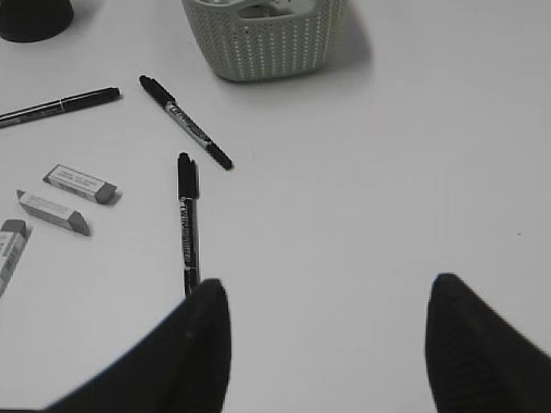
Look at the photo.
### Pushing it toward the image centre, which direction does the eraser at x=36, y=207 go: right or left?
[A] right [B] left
[A]

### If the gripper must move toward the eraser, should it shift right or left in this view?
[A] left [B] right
[A]

